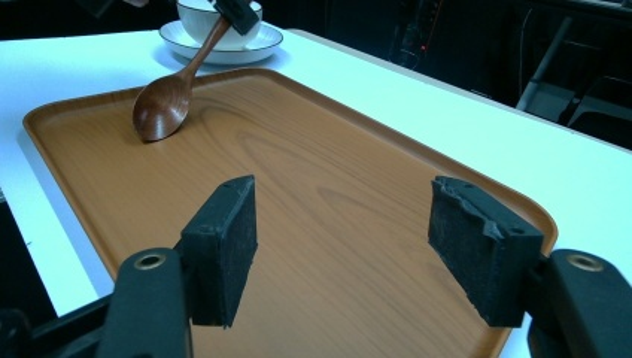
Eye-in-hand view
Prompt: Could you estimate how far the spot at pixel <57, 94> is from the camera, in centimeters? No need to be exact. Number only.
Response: 34

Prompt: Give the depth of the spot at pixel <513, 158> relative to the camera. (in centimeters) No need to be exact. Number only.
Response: 34

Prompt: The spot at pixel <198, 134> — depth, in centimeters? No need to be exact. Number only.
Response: 30

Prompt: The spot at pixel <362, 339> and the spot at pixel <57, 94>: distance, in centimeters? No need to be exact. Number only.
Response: 38

